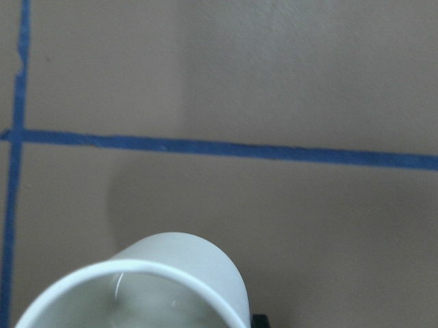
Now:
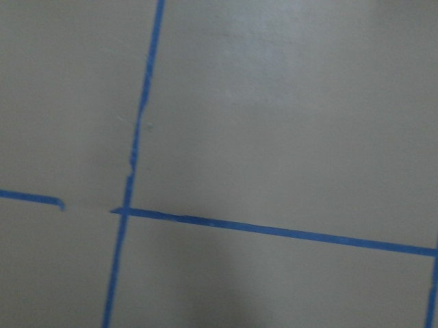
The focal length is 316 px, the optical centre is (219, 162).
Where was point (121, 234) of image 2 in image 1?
[13, 176]
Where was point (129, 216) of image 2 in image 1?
[23, 145]
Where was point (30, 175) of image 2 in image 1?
out of view
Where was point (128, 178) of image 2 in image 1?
[17, 78]
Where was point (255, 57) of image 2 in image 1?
out of view
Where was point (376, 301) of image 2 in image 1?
out of view
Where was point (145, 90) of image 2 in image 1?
out of view
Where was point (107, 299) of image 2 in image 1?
out of view
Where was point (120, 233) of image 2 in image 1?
[11, 173]
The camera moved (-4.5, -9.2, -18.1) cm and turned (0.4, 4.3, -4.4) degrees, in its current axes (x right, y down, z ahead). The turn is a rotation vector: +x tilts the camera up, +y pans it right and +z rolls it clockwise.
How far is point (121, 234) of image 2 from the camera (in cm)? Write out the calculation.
In image 1: (13, 176)
Lens distortion: small
With the camera's turn undone = (13, 176) rotated by (-0.4, -4.3, 4.4) degrees = (-23, 161)
Disparity in x = -23 - 121 = -144 px
Pixels from centre = -23 - 219 = -242 px
Depth = (focal length · move right - pixels from centre · move ahead) / disparity = (316 · (-4.5) - (-242) · (-18.1)) / (-144) = (-1422 - 4380.2) / (-144) = -5802.2 / (-144) = 40.3 cm
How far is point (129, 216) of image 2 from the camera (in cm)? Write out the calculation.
In image 1: (23, 145)
Lens distortion: small
With the camera's turn undone = (23, 145) rotated by (-0.4, -4.3, 4.4) degrees = (-9, 130)
Disparity in x = -9 - 129 = -138 px
Pixels from centre = -9 - 219 = -228 px
Depth = (focal length · move right - pixels from centre · move ahead) / disparity = (316 · (-4.5) - (-228) · (-18.1)) / (-138) = (-1422 - 4126.8) / (-138) = -5548.8 / (-138) = 40.2 cm
